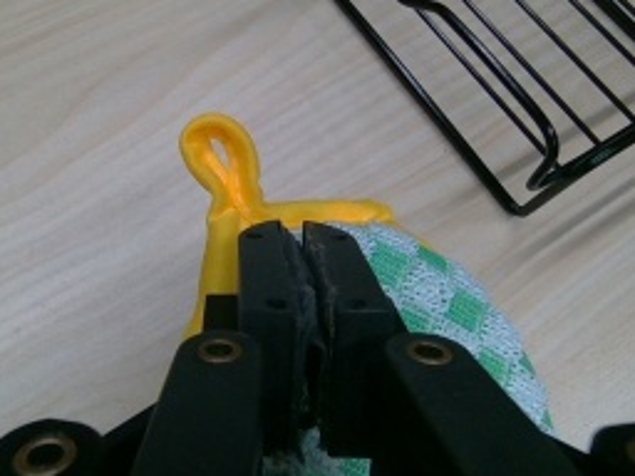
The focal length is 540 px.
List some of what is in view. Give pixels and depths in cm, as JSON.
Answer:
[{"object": "round green-and-white checked pot holder", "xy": [445, 303], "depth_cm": 12.4}]

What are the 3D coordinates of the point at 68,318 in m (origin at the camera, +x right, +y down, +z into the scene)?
(-0.085, 0.028, 0.174)

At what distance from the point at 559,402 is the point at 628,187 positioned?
93 millimetres

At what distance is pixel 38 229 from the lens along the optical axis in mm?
183

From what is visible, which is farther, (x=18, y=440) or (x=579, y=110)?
(x=579, y=110)

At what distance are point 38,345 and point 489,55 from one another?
0.205m

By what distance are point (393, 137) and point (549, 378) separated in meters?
0.104

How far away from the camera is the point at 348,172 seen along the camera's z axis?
21.2cm

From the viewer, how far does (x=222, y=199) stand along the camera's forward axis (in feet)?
0.461

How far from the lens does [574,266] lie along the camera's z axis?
0.213 m

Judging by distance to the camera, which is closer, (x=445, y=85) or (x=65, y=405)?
(x=65, y=405)

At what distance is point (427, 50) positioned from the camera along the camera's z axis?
0.239 m

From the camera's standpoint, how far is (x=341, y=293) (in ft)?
0.287

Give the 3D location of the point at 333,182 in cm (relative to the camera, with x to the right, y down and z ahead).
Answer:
(0.5, -2.1, 20.9)

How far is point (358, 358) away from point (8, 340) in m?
0.139

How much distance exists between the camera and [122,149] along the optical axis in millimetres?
199

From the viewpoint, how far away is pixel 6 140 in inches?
7.59

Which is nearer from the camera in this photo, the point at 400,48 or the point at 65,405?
the point at 65,405
